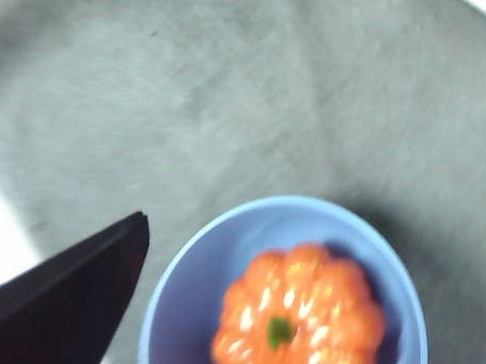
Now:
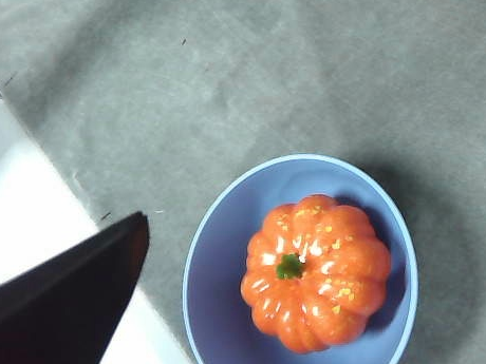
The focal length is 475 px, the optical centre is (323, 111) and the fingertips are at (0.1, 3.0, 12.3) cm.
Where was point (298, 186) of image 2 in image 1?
[285, 228]
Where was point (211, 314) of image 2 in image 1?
out of view
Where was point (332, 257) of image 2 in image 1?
[329, 323]
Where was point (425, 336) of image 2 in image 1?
out of view
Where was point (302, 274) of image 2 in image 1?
[293, 339]
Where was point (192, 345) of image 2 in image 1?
out of view
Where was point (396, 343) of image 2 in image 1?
out of view
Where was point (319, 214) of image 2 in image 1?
[317, 270]
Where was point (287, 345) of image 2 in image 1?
out of view
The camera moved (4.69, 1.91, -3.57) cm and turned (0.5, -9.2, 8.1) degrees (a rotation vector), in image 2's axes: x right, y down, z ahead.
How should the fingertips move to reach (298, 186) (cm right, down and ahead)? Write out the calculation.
Match in image 1: (285, 228)
Lens distortion: small
With the camera's turn undone = (285, 228) rotated by (-0.5, 9.2, -8.1) degrees = (378, 232)
Parallax in x = 378 − 298 = 80 px
Pixels from centre = 378 − 323 = 55 px
Depth = (focal length × move right − pixels from centre × move ahead) ÷ parallax = (475 × 4.69 − 55 × (-3.57)) ÷ 80 = (2227.75 − (-196.35)) ÷ 80 = 2424.1 ÷ 80 = 30.3 cm
Right of the camera = (x − centre x) × depth ÷ focal length = (298 − 323) × 30.3 ÷ 475 = -1.6 cm
Down from the camera = (y − centre y) × depth ÷ focal length = (186 − 111) × 30.3 ÷ 475 = 4.8 cm
Offset = (right, down, depth) − fingertips = (-1.6, 4.8, 30.3) − (0.1, 3.0, 12.3) = (-1.7, 1.8, 18.0) cm
Between the fingers? no
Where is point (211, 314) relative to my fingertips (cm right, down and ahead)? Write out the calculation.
Match in image 1: out of view, so can't triangulate
Depth by eye ≈ 27.6 cm
Right of the camera = (x − centre x) × depth ÷ focal length = (211 − 323) × 27.6 ÷ 475 = -6.5 cm
Down from the camera = (y − centre y) × depth ÷ focal length = (314 − 111) × 27.6 ÷ 475 = 11.8 cm
Offset = (right, down, depth) − fingertips = (-6.5, 11.8, 27.6) − (0.1, 3.0, 12.3) = (-6.6, 8.8, 15.3) cm
Between the fingers? no
